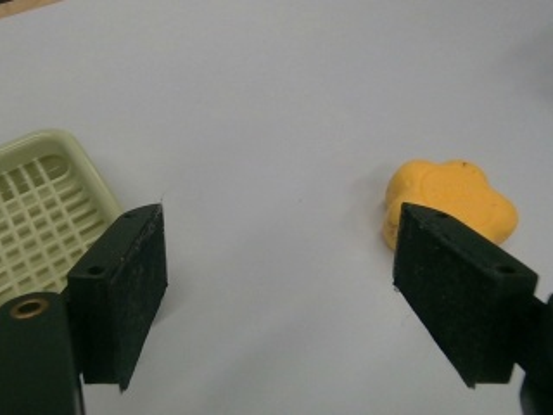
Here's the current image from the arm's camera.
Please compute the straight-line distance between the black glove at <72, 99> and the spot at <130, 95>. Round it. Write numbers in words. Black glove not visible
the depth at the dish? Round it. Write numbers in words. Seven inches
